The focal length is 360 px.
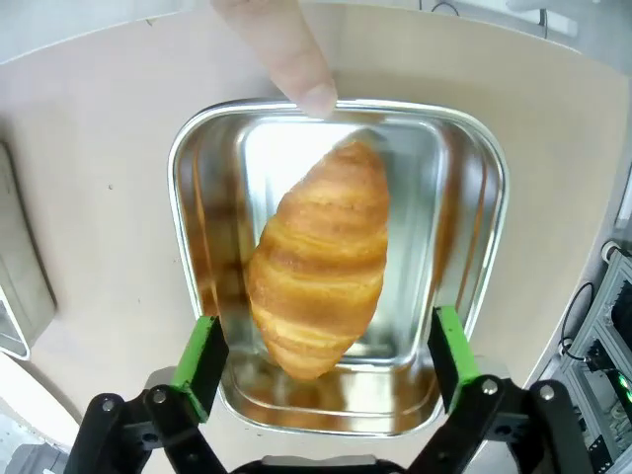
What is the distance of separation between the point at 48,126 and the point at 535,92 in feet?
0.908

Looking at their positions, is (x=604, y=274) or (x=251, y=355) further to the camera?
(x=604, y=274)

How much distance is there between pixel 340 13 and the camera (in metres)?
0.138

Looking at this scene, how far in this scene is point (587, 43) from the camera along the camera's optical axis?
75.3cm

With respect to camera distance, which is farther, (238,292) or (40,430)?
(40,430)

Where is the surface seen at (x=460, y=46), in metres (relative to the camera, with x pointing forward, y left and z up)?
(0.134, -0.067, 0.090)

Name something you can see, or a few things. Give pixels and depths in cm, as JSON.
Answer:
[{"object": "steel pan", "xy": [197, 148], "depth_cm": 14.5}, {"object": "croissant", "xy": [319, 259], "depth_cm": 14.9}]

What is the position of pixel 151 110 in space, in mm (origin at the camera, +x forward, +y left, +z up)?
(164, 82, 71)

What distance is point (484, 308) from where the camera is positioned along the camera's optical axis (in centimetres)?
18.8

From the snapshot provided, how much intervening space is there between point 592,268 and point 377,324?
1199 mm

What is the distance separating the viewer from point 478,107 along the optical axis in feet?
0.474

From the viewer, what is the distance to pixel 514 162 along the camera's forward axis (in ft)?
0.498

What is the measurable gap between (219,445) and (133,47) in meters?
0.333

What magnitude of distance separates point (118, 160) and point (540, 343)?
0.908 feet

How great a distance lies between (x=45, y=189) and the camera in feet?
0.650

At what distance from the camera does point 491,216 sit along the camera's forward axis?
132 millimetres

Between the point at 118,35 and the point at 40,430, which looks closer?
the point at 118,35

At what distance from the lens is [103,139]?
175 millimetres
